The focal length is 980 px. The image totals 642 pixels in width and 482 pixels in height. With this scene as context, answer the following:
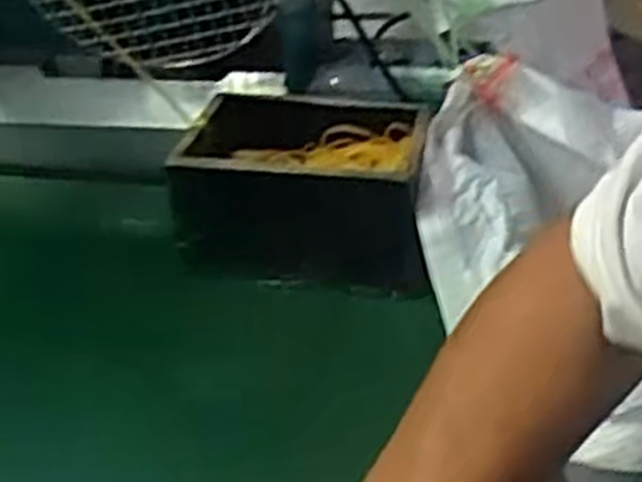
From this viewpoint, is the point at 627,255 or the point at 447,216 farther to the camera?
the point at 447,216

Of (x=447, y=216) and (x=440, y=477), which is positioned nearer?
(x=440, y=477)

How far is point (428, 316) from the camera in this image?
0.696m

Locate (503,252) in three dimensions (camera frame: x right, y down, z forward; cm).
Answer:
(11.8, 0.8, 64.1)

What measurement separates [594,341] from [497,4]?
37.1cm

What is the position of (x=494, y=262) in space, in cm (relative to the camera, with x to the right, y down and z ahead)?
(11.3, 1.4, 64.1)

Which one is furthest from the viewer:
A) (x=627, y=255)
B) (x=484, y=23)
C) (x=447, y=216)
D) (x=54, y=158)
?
(x=54, y=158)

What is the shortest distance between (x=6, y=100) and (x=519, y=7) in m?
0.451

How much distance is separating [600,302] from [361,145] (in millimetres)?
344

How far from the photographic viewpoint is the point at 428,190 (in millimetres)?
649

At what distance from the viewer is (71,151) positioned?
2.721ft

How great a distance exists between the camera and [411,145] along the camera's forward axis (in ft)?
2.224

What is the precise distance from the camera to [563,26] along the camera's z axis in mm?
766

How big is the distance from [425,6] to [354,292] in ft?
0.784

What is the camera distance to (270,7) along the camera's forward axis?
687mm

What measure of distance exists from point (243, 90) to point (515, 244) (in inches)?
9.68

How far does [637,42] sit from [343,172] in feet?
4.554

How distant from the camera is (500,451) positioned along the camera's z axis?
39.3 centimetres

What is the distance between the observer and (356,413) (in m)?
0.766

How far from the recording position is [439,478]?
38.6 cm

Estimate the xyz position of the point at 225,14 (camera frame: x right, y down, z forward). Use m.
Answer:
(-0.068, -0.160, 0.688)

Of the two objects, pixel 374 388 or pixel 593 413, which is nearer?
pixel 593 413

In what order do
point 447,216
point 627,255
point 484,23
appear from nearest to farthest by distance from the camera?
point 627,255
point 447,216
point 484,23
